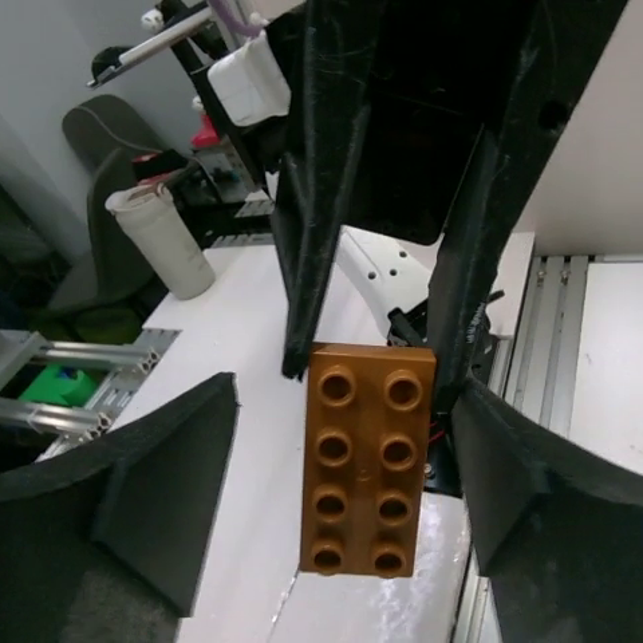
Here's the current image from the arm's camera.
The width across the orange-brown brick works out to 3 centimetres.
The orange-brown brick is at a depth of 13 centimetres.
